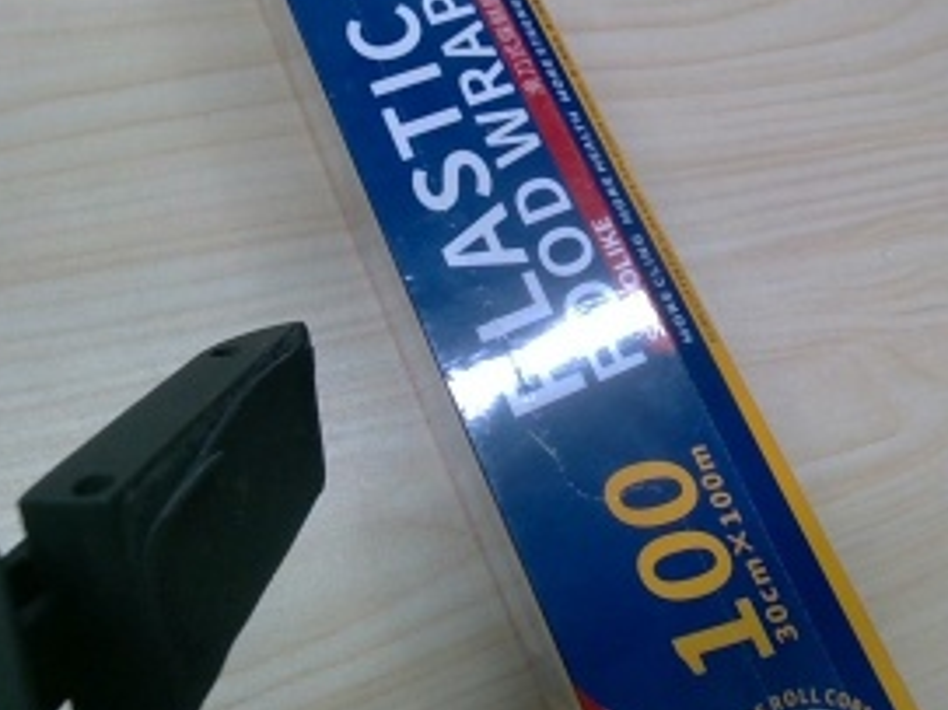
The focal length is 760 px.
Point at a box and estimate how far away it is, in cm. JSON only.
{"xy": [704, 613], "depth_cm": 12.1}
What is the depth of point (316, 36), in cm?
14.4
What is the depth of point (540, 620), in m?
0.12
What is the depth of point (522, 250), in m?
0.14
